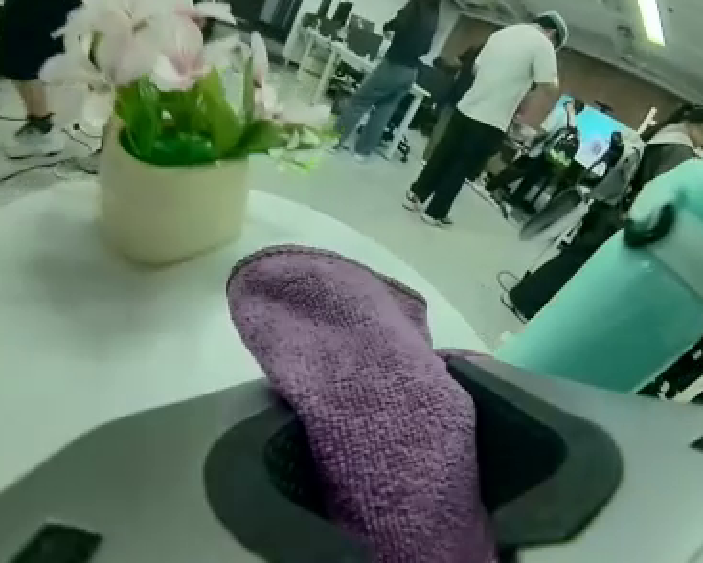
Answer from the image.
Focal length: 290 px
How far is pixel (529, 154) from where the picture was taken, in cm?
260.4
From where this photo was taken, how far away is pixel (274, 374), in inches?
3.4
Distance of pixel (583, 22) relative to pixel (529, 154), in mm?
2285
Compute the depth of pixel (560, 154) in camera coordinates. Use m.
2.328
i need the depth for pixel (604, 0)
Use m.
1.293
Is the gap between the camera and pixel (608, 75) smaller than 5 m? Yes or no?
Yes
